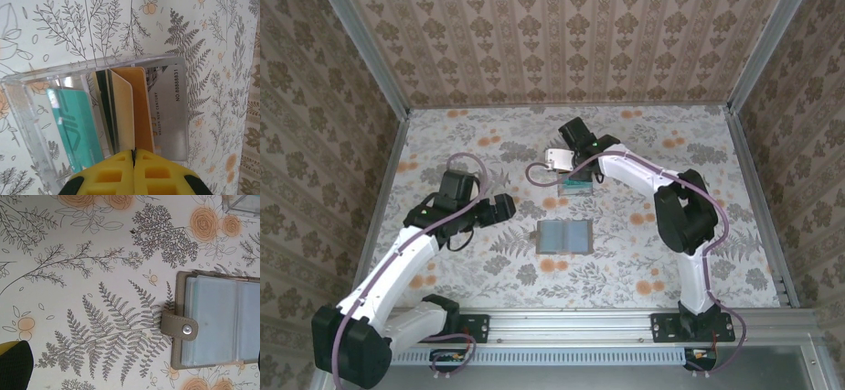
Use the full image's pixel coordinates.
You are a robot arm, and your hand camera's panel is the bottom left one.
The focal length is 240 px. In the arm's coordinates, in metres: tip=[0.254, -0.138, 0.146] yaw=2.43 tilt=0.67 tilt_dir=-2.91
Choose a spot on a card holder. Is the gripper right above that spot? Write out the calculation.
Card holder: at (229, 322)
Going straight down, the gripper lands at: (82, 313)
Error right in the picture ≈ 0.167 m
Error up in the picture ≈ -0.020 m
Picture right, in the arm's axes = (cos(yaw), sin(yaw)) = (cos(2.43), sin(2.43)) = (-0.757, 0.653)
Picture up, in the arm's axes = (-sin(yaw), cos(yaw)) = (-0.653, -0.757)
Move = error right × picture right + error up × picture up = 0.167 × (-0.757, 0.653) + (-0.020) × (-0.653, -0.757) = (-0.113, 0.124) m
Goal = tip + move = (0.254, -0.138) + (-0.113, 0.124) = (0.141, -0.014) m
Distance to move = √((-0.113)² + 0.124²) = 0.168 m
Lined up (within 0.02 m)? 0.168 ≥ 0.02, so no
